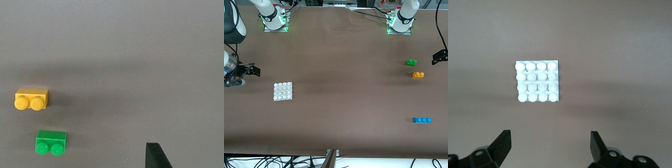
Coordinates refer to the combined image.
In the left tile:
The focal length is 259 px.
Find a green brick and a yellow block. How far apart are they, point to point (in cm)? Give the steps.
Green brick: at (50, 142), depth ≈ 53.7 cm
Yellow block: at (32, 98), depth ≈ 52.4 cm
Difference in the image plane ≈ 10.0 cm
Depth difference = 53.7 - 52.4 = 1.3 cm
Total distance = √(difference in the image plane² + depth difference²) = √(10.0² + 1.3²) = 10.1 cm
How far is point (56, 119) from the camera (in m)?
0.578
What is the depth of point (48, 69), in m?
0.559
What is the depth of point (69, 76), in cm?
56.3
